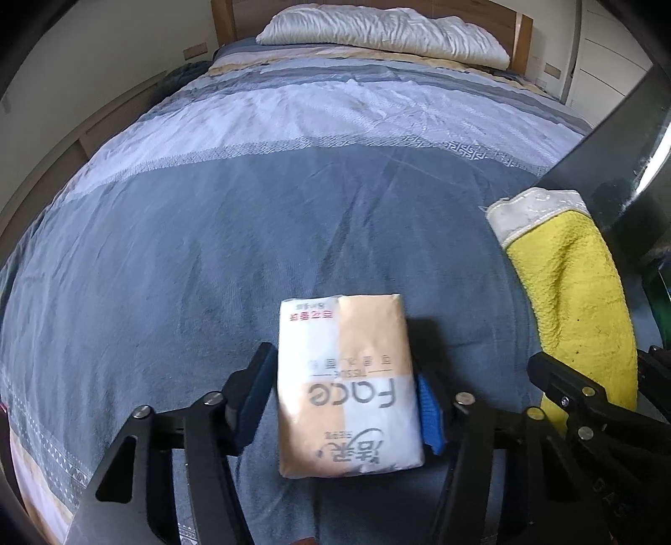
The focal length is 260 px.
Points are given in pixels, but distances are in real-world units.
Give me the direct distance from the point at <525, 238> to the point at <386, 70>. Somewhere around 0.587 m.
Is the point at <432, 101> nearer the camera than the point at <185, 367> is? Yes or no? no
What is the distance between the point at <221, 260> and the point at <286, 293>, measured point to point? About 0.046 m.
Along the viewing direction, how far away is the point at <525, 238>? Depth: 0.108 m.
between the point at <221, 260> and the point at <386, 70> which is further from camera The more distant is the point at <386, 70>.
